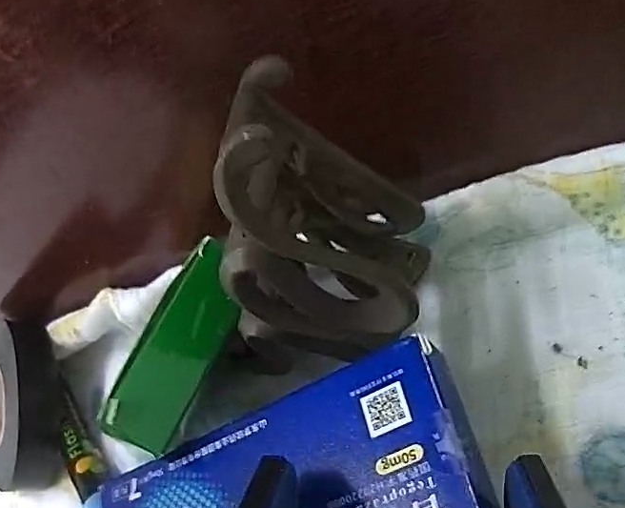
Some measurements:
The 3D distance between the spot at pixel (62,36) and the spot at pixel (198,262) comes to 6.9 cm.
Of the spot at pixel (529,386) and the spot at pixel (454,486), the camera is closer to the spot at pixel (454,486).
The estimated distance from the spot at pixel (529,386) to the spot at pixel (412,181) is 6.4 cm.
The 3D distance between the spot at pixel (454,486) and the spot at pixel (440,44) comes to 9.3 cm.
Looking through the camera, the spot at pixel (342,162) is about 11.2 cm away.
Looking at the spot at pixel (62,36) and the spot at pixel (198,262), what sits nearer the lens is the spot at pixel (62,36).
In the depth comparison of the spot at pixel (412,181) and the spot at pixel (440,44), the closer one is the spot at pixel (440,44).
